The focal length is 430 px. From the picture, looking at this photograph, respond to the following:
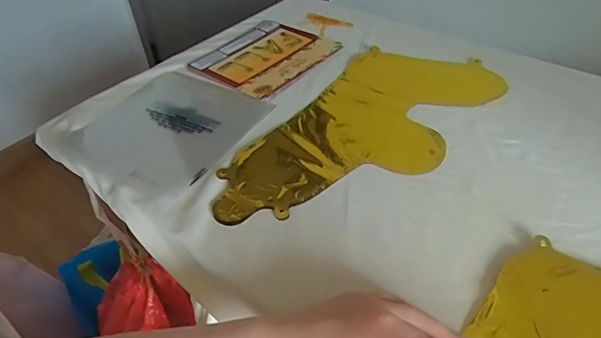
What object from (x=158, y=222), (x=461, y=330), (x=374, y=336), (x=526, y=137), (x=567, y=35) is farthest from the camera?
(x=567, y=35)

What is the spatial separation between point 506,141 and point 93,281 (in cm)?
96.3

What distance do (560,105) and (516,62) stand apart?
129mm

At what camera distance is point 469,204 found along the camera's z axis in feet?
1.473

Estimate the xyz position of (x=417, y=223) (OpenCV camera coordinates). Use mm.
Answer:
(120, 56, 436)

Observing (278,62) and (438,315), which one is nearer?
(438,315)

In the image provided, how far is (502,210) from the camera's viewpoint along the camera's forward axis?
43.9cm

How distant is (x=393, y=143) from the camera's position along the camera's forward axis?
0.521m

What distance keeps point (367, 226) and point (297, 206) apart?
0.252ft

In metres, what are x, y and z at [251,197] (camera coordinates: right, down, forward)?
(-0.053, 0.031, 0.460)

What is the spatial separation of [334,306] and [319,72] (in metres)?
0.415

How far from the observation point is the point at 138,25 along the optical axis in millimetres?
1906

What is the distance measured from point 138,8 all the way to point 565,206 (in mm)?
1868

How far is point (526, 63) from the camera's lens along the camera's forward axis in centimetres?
65.6

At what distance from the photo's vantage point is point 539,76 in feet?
2.031

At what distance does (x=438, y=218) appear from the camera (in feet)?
1.443

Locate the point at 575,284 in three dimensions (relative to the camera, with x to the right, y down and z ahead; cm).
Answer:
(23.8, 10.0, 36.9)

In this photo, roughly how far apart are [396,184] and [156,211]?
266mm

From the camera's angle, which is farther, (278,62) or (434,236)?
(278,62)

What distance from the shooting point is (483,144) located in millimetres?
514

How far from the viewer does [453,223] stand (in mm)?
433

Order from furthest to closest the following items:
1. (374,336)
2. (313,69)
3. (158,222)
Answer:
1. (313,69)
2. (158,222)
3. (374,336)

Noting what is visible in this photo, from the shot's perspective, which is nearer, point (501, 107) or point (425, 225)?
point (425, 225)
